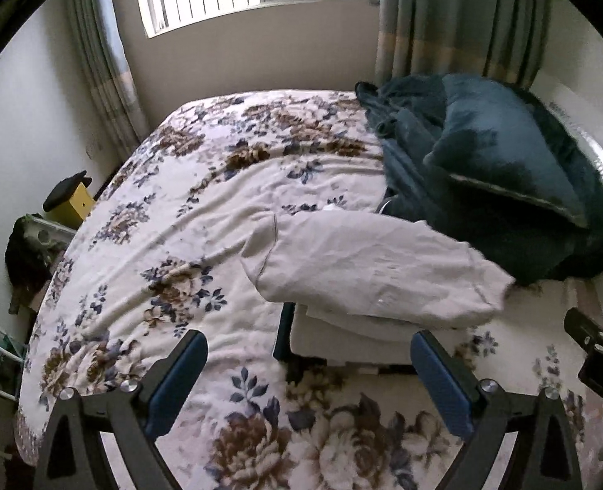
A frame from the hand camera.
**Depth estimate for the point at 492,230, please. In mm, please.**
410 mm.

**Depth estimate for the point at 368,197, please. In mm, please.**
610 mm.

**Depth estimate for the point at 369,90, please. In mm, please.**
841 mm.

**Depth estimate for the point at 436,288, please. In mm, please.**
296 mm.

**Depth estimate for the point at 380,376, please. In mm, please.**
380 mm.

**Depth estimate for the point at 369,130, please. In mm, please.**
788 mm.

